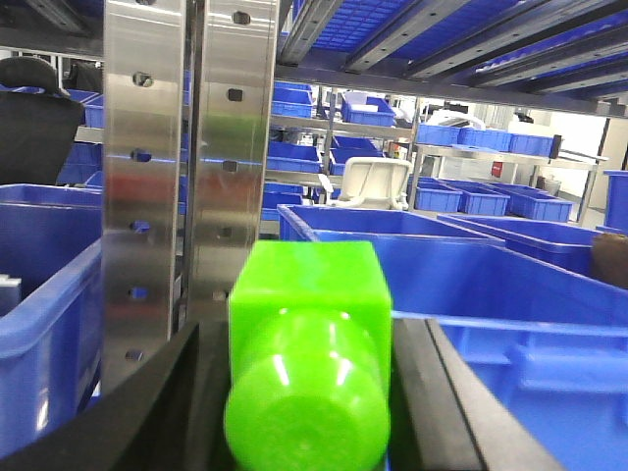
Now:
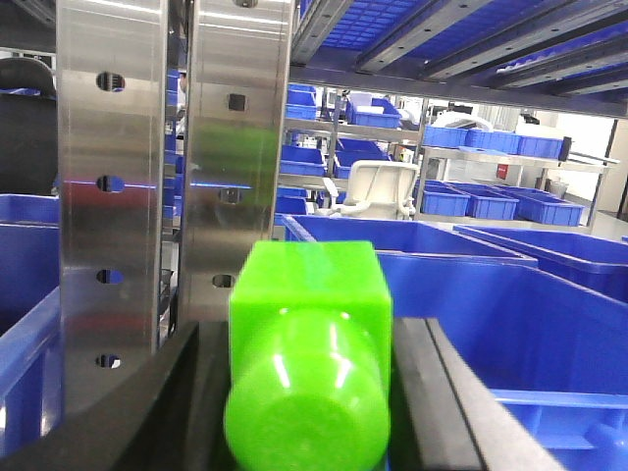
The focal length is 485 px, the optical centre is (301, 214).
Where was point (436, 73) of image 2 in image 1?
[418, 72]
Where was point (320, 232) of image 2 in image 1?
[314, 220]
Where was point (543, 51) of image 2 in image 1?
[515, 52]
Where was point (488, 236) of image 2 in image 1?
[466, 223]
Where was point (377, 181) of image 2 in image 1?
[370, 177]
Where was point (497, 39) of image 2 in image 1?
[470, 42]
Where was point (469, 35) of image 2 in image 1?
[446, 38]
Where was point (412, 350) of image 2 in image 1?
on the gripper
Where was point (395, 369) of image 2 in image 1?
on the gripper
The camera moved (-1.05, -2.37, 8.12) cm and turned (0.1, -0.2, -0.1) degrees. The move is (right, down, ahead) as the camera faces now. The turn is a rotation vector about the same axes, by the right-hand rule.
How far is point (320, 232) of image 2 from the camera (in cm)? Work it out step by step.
Same point in image 1: (314, 220)
Lens distortion: small
Without the rotation = (314, 220) rotated by (-0.1, 0.2, 0.1) degrees = (316, 221)
Parallax in y = 221 - 232 = -11 px
Pixels from centre = 221 - 214 = 7 px
Depth = (focal length * move down - pixels from centre * move ahead) / parallax = (485 * (-2.37) - 7 * 8.12) / (-11) = (-1149.45 - 56.84) / (-11) = -1206.29 / (-11) = 109.7 cm
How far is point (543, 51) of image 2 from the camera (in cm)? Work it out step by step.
Same point in image 1: (515, 52)
Lens distortion: small
Without the rotation = (515, 52) rotated by (-0.1, 0.2, 0.1) degrees = (517, 53)
Parallax in x = 517 - 543 = -26 px
Pixels from centre = 517 - 301 = 216 px
Depth = (focal length * move right - pixels from centre * move ahead) / parallax = (485 * (-1.05) - 216 * 8.12) / (-26) = (-509.25 - 1753.92) / (-26) = -2263.17 / (-26) = 87.0 cm
